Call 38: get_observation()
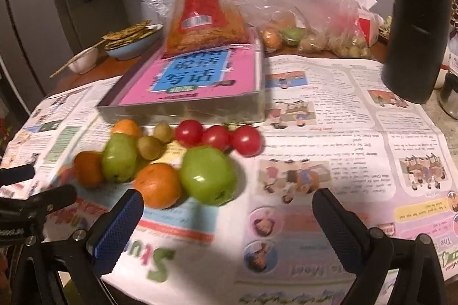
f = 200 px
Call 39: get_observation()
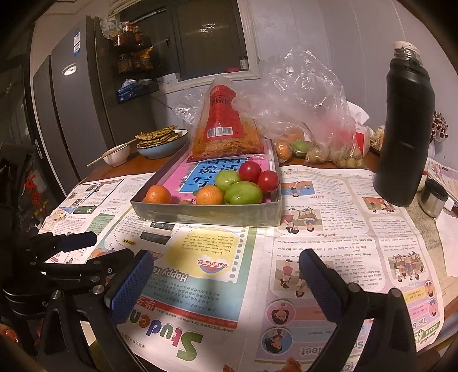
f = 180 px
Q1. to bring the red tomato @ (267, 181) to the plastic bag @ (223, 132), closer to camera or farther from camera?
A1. farther

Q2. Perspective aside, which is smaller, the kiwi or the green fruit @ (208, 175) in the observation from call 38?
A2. the kiwi

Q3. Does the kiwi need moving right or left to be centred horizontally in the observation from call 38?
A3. right

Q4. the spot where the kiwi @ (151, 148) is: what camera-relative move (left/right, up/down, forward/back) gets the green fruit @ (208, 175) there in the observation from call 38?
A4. left 6.5cm / up 1.4cm / forward 5.3cm

